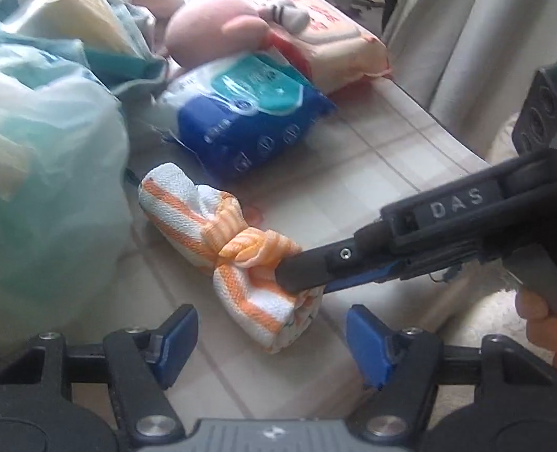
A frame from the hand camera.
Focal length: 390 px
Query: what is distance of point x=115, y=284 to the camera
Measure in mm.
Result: 227 millimeters
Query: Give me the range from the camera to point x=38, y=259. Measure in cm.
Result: 14.9 centimeters
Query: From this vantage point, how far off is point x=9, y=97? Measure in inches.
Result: 4.5 inches
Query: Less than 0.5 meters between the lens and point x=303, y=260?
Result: yes
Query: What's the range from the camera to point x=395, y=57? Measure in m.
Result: 1.061 meters
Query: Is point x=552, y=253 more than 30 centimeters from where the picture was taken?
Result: no
